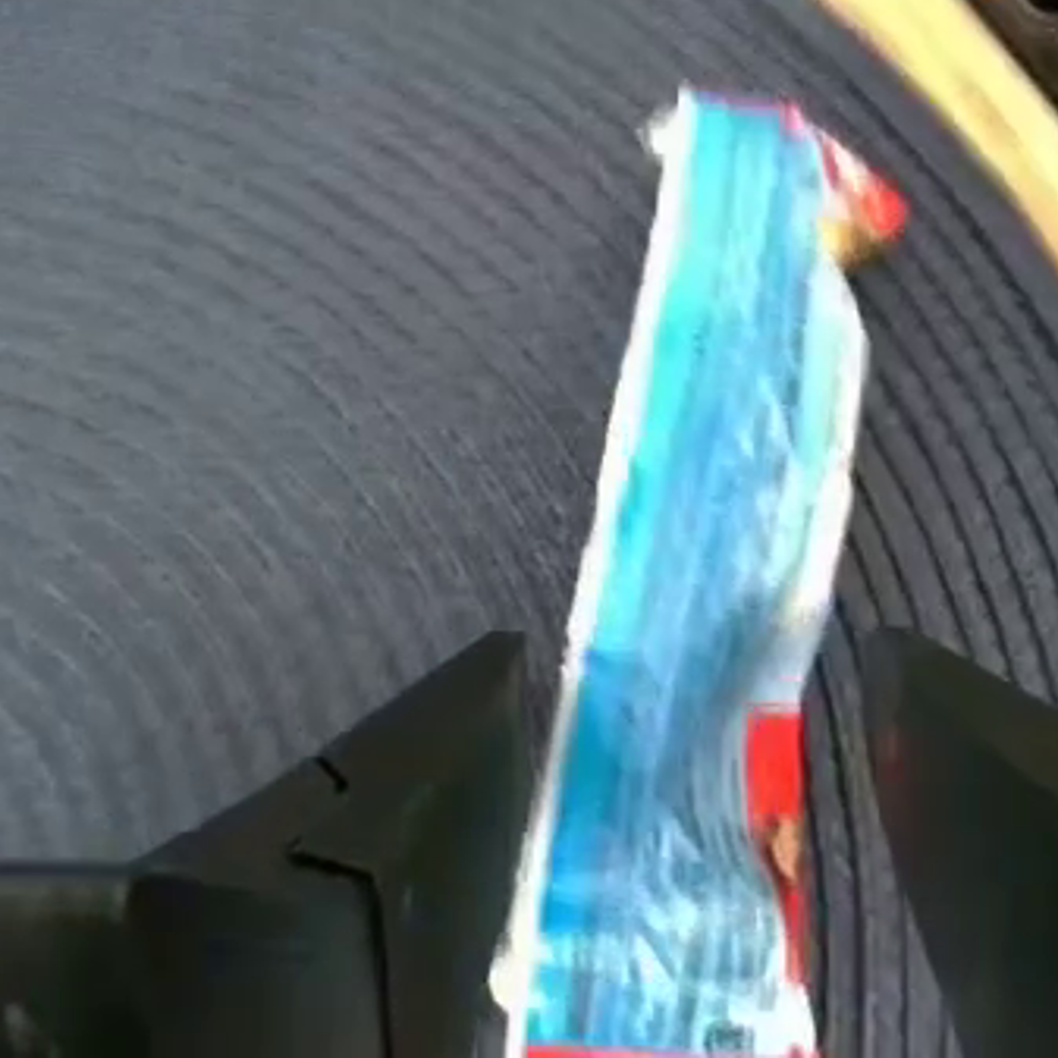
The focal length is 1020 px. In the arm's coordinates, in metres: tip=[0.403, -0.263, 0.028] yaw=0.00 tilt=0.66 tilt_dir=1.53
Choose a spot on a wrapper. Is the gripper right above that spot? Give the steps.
Wrapper: at (720, 557)
Where the gripper would land: (703, 680)
Error right in the picture ≈ 0.002 m
Error up in the picture ≈ 0.012 m
Picture right, in the arm's axes = (cos(yaw), sin(yaw)) = (cos(0.00), sin(0.00)) = (1.000, 0.000)
Picture up, in the arm's axes = (-sin(yaw), cos(yaw)) = (0.000, 1.000)
Move = error right · picture right + error up · picture up = 0.002 · (1.000, 0.000) + 0.012 · (0.000, 1.000) = (0.002, 0.012) m
Goal = tip + move = (0.403, -0.263) + (0.002, 0.012) = (0.405, -0.251) m
Distance to move = √(0.002² + 0.012²) = 0.012 m
Lined up (within 0.02 m)? 0.012 < 0.02, so yes
